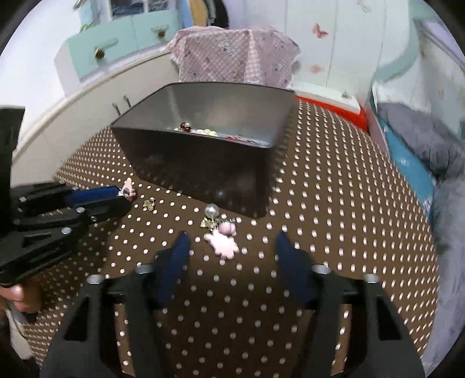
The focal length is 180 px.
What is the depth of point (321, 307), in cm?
4.9
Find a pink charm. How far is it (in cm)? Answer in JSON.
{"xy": [225, 246], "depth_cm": 11.8}
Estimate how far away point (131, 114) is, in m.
0.144
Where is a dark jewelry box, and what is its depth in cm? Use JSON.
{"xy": [231, 174], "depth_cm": 10.8}
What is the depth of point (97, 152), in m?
0.224
